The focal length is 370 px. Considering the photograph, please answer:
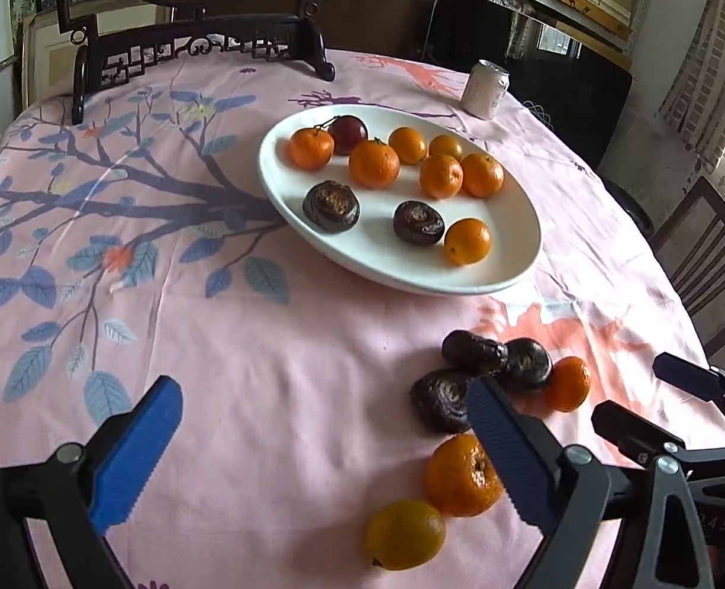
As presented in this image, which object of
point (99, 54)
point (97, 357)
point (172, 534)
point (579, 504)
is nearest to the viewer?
point (579, 504)

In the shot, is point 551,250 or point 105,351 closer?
point 105,351

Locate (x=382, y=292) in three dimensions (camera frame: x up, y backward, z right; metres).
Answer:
(0.002, -0.252, 0.014)

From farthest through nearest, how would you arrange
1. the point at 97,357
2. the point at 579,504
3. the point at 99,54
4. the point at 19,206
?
the point at 99,54
the point at 19,206
the point at 97,357
the point at 579,504

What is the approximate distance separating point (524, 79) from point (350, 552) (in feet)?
4.731

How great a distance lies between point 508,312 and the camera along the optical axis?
268mm

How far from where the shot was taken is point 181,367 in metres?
0.184

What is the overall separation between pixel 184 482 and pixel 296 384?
8.3cm

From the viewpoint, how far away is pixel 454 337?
0.701ft

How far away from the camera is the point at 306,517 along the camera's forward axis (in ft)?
0.506

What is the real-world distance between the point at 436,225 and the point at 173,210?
206mm

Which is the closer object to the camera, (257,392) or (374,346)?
(257,392)

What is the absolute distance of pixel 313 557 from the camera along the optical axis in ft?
0.464

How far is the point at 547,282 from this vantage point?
304 mm

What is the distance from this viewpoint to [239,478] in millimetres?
158

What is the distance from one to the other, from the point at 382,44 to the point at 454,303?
1131 mm

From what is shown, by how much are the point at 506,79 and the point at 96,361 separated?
0.619 metres

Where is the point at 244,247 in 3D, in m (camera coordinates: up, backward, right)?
(0.034, -0.248, -0.084)

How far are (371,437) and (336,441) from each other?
2.0 cm

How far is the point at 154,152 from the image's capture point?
0.970 ft

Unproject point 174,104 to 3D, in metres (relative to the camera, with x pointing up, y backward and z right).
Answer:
(0.232, -0.356, -0.224)

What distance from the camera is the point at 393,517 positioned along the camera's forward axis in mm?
140

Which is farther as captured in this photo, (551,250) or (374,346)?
(551,250)
